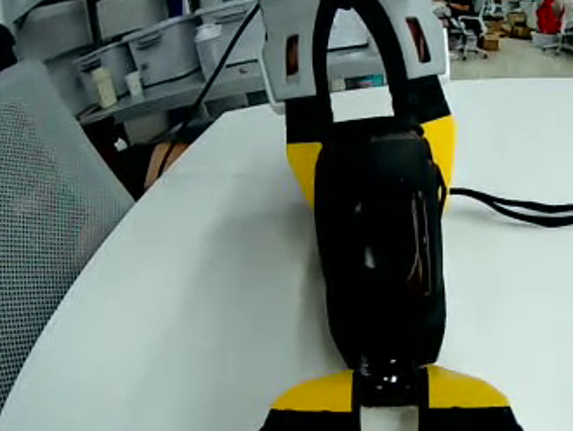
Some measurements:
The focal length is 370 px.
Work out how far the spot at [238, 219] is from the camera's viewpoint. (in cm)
27.3 centimeters
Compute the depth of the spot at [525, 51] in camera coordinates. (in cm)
383.3 centimeters
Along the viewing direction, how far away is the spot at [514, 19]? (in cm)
429.0 centimeters
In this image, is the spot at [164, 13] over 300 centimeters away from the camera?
no
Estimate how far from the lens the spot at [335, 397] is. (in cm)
9.0 centimeters
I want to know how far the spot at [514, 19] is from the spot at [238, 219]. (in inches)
239.4 inches
